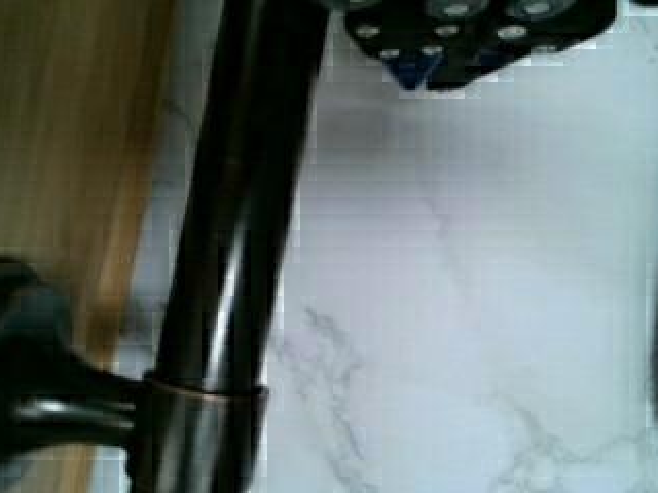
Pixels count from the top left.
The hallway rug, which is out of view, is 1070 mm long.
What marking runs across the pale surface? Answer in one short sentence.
It has grey, marble-like veins.

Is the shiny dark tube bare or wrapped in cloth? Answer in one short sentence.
The dark tube is bare.

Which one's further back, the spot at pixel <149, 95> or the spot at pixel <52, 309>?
spot at pixel <149, 95>

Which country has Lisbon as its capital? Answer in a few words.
Portugal

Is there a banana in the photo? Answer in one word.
No

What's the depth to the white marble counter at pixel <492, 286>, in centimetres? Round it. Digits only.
20

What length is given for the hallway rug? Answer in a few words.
1070 mm

